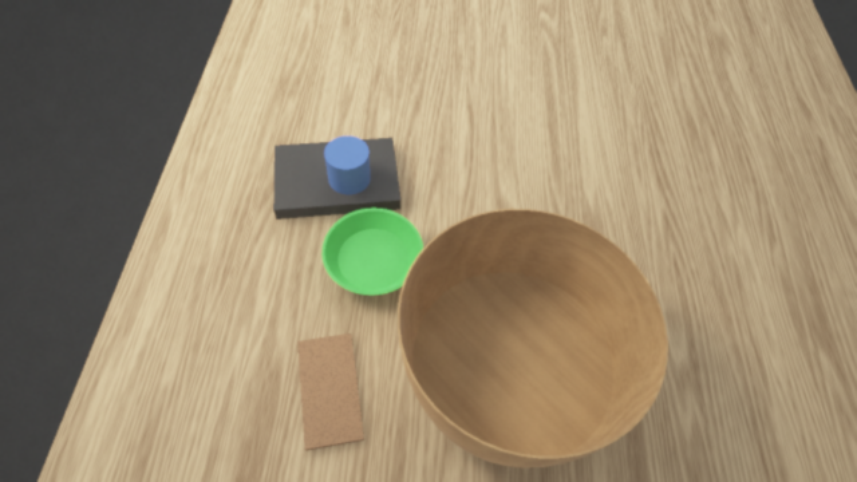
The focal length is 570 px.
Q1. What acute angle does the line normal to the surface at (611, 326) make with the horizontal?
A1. 12 degrees

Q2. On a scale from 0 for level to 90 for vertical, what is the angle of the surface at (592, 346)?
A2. 0 degrees

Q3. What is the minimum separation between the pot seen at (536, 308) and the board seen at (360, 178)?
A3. 7.3 cm

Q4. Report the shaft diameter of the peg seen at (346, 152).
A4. 3.1 cm

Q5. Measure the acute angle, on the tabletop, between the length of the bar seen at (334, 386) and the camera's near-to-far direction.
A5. 14 degrees

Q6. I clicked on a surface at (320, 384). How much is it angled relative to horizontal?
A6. 0 degrees

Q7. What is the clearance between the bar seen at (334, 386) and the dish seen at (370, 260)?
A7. 2.6 cm

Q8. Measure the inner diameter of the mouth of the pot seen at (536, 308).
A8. 14.6 cm

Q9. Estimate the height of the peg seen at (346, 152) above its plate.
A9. 2.9 cm

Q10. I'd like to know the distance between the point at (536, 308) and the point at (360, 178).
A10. 15.4 cm

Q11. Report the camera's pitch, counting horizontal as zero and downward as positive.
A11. 57 degrees

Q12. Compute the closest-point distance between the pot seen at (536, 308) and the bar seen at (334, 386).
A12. 3.4 cm

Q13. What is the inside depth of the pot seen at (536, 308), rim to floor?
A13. 6.3 cm

